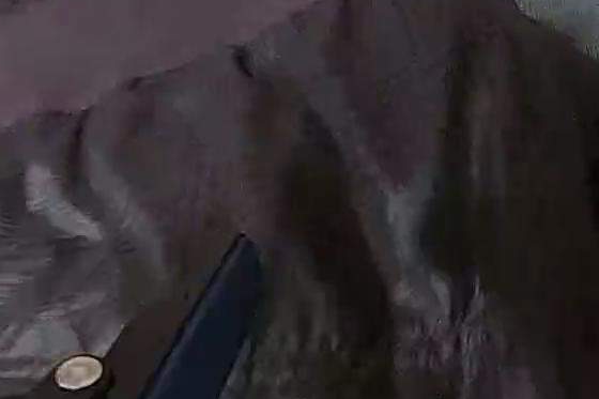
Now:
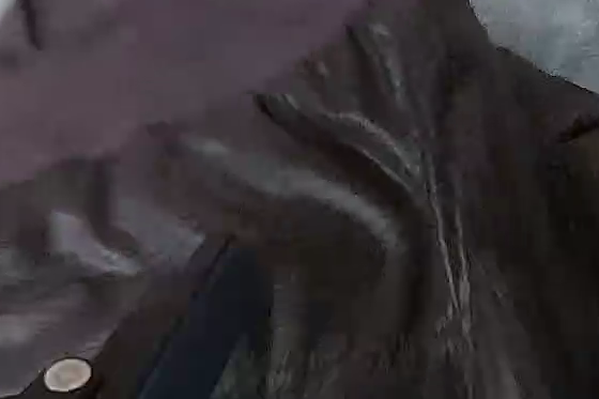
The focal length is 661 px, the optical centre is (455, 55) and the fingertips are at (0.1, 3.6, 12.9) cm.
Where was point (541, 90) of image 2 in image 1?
[575, 71]
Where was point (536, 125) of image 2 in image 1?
[566, 112]
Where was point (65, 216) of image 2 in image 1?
[40, 172]
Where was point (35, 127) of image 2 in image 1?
[31, 74]
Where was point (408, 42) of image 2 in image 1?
out of view
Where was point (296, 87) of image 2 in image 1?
[296, 44]
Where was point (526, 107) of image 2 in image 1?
[556, 89]
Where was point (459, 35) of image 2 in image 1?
out of view
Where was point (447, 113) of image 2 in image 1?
[460, 85]
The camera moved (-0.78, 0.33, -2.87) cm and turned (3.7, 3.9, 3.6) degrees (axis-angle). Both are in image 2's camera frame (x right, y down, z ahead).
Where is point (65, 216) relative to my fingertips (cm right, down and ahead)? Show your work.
In image 1: (40, 172)
Lens distortion: large, but it mostly cancels out here
With the camera's turn undone = (40, 172) rotated by (-3.7, -3.9, -3.6) degrees = (-23, 252)
Shift in x = -23 - 65 = -88 px
Pixels from centre = -23 - 455 = -478 px
Depth = (focal length * move right - pixels from centre * move ahead) / shift = (661 * (-0.78) - (-478) * (-2.87)) / (-88) = (-515.58 - 1371.86) / (-88) = -1887.44 / (-88) = 21.4 cm
Right of the camera ~ -14.8 cm
Down from the camera ~ 6.1 cm
From the fingertips = (right, down, depth) - fingertips = (-14.8, 6.1, 21.4) - (0.1, 3.6, 12.9) = (-14.9, 2.5, 8.5) cm
If I closed now, would that point be between the fingertips? no
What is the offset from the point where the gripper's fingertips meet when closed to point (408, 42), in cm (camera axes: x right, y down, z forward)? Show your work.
In image 1: out of view, so can't triangulate
Depth by eye ~ 20.4 cm
Right of the camera = (x - centre x) * depth / focal length = (408 - 455) * 20.4 / 661 = -1.5 cm
Down from the camera = (y - centre y) * depth / focal length = (42 - 55) * 20.4 / 661 = -0.4 cm
From the fingertips = (right, down, depth) - fingertips = (-1.5, -0.4, 20.4) - (0.1, 3.6, 12.9) = (-1.6, -4.0, 7.5) cm
If I closed now, would that point be between the fingertips? no
